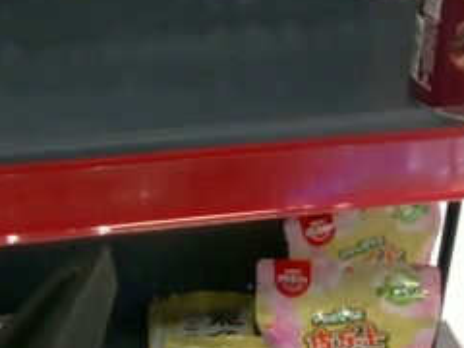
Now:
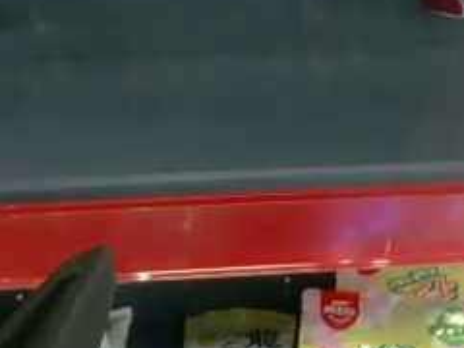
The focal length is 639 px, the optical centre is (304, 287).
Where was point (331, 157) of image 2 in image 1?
[264, 115]
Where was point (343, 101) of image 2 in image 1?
[275, 69]
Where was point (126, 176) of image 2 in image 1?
[77, 140]
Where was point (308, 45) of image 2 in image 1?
[244, 22]
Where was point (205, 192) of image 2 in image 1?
[150, 150]
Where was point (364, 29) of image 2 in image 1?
[296, 7]
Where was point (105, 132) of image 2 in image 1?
[56, 104]
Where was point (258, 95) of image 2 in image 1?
[197, 67]
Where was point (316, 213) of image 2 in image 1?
[252, 165]
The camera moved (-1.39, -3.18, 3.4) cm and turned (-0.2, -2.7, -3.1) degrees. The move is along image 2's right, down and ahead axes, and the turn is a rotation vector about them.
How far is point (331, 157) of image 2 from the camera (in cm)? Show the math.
Same point in image 1: (264, 115)
Lens distortion: small
Without the rotation = (264, 115) rotated by (0.2, 2.7, 3.1) degrees = (304, 112)
Parallax in y = 112 - 157 = -45 px
Pixels from centre = 112 - 287 = -175 px
Depth = (focal length * move down - pixels from centre * move ahead) / parallax = (639 * (-3.18) - (-175) * 3.4) / (-45) = (-2032.02 - (-595)) / (-45) = -1437.02 / (-45) = 31.9 cm
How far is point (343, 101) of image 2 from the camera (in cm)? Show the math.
Same point in image 1: (275, 69)
Lens distortion: small
Without the rotation = (275, 69) rotated by (0.2, 2.7, 3.1) degrees = (317, 66)
Parallax in y = 66 - 101 = -35 px
Pixels from centre = 66 - 287 = -221 px
Depth = (focal length * move down - pixels from centre * move ahead) / parallax = (639 * (-3.18) - (-221) * 3.4) / (-35) = (-2032.02 - (-751.4)) / (-35) = -1280.62 / (-35) = 36.6 cm
